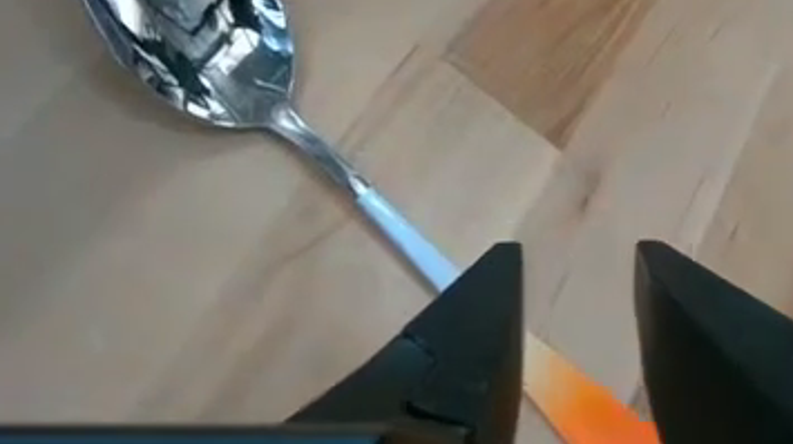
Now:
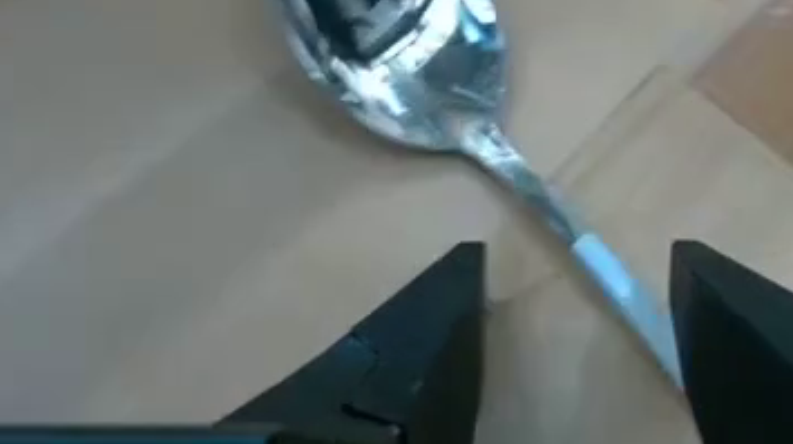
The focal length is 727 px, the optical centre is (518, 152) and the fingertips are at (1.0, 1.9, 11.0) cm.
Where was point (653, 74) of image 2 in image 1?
[412, 52]
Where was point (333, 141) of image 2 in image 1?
[148, 124]
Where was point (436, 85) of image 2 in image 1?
[244, 82]
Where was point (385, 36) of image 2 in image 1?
[205, 53]
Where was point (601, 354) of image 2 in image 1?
[382, 279]
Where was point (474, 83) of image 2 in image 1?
[274, 77]
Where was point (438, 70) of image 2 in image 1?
[245, 70]
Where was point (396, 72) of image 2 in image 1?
[213, 77]
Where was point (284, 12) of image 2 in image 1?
[108, 23]
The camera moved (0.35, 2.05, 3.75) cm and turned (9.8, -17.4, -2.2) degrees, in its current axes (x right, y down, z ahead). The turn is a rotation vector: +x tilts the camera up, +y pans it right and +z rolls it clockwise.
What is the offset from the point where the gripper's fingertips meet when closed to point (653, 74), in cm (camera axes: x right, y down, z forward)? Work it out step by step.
In image 1: (412, 52)
Lens distortion: small
With the camera's turn undone = (412, 52) rotated by (-9.8, 17.4, 2.2) degrees = (636, 178)
Disparity in y = 178 - 74 = 104 px
Pixels from centre = 178 - 152 = 26 px
Depth = (focal length * move down - pixels from centre * move ahead) / disparity = (727 * 2.05 - 26 * 3.75) / 104 = (1490.35 - 97.5) / 104 = 1392.85 / 104 = 13.4 cm
Right of the camera = (x - centre x) * depth / focal length = (653 - 518) * 13.4 / 727 = 2.5 cm
Down from the camera = (y - centre y) * depth / focal length = (74 - 152) * 13.4 / 727 = -1.4 cm
Offset = (right, down, depth) - fingertips = (2.5, -1.4, 13.4) - (1.0, 1.9, 11.0) = (1.5, -3.3, 2.4) cm
Between the fingers? no
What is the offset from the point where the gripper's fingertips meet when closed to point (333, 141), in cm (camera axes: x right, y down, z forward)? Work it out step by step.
In image 1: (148, 124)
Lens distortion: small
With the camera's turn undone = (148, 124) rotated by (-9.8, 17.4, 2.2) degrees = (393, 238)
Disparity in y = 238 - 141 = 97 px
Pixels from centre = 238 - 152 = 86 px
Depth = (focal length * move down - pixels from centre * move ahead) / disparity = (727 * 2.05 - 86 * 3.75) / 97 = (1490.35 - 322.5) / 97 = 1167.85 / 97 = 12.0 cm
Right of the camera = (x - centre x) * depth / focal length = (333 - 518) * 12.0 / 727 = -3.1 cm
Down from the camera = (y - centre y) * depth / focal length = (141 - 152) * 12.0 / 727 = -0.2 cm
Offset = (right, down, depth) - fingertips = (-3.1, -0.2, 12.0) - (1.0, 1.9, 11.0) = (-4.1, -2.1, 1.0) cm
Between the fingers? no
